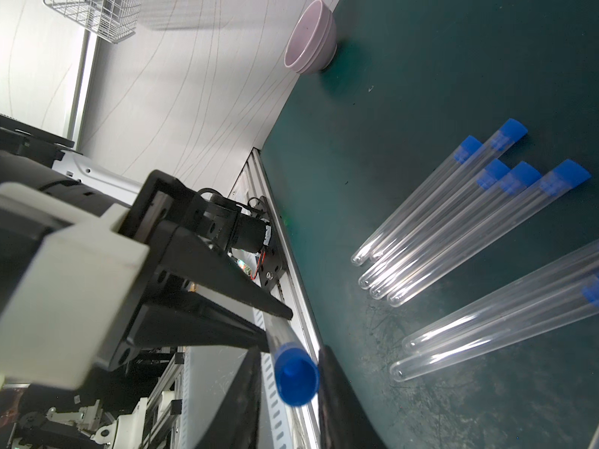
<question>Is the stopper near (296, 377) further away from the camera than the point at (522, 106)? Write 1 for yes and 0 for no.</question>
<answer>0</answer>
